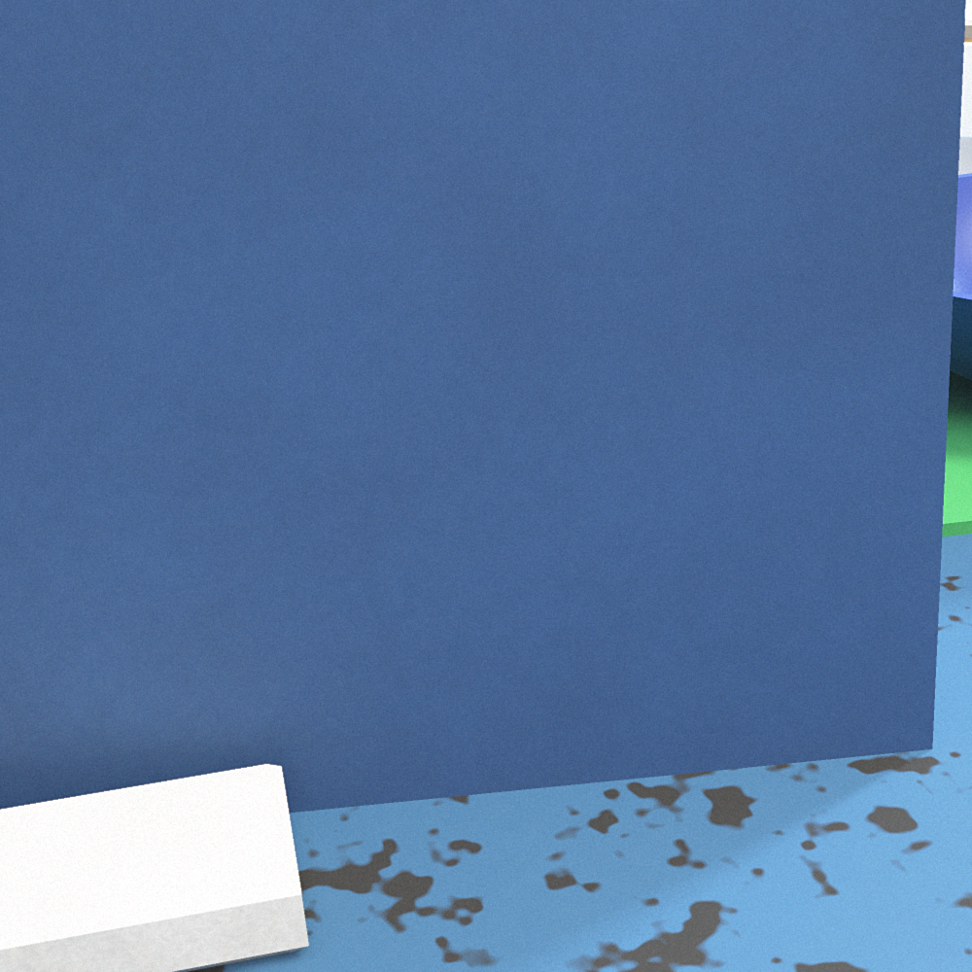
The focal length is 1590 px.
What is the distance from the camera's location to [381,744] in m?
0.229

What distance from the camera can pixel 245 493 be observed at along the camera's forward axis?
8.37 inches

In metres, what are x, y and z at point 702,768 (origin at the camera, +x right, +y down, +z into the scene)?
(0.032, 0.042, 0.234)

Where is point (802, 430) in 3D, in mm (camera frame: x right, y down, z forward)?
(43, -8, 215)

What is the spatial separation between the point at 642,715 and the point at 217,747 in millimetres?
61

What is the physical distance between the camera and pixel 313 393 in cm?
20.8

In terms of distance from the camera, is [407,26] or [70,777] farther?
[70,777]

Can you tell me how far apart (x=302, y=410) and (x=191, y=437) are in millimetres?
15

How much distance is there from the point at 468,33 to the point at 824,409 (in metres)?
0.068

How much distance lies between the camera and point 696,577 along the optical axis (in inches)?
8.75

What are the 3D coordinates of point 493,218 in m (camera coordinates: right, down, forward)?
(0.001, -0.034, 0.201)

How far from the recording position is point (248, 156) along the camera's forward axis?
19.5cm

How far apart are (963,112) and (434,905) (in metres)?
1.688

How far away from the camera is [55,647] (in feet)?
0.721

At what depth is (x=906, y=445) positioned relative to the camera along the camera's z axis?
21.7cm

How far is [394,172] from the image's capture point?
7.77 inches

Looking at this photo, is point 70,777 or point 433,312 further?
point 70,777

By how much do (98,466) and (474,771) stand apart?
0.229ft

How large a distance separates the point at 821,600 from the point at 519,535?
0.044m

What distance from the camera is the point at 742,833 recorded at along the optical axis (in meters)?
0.220
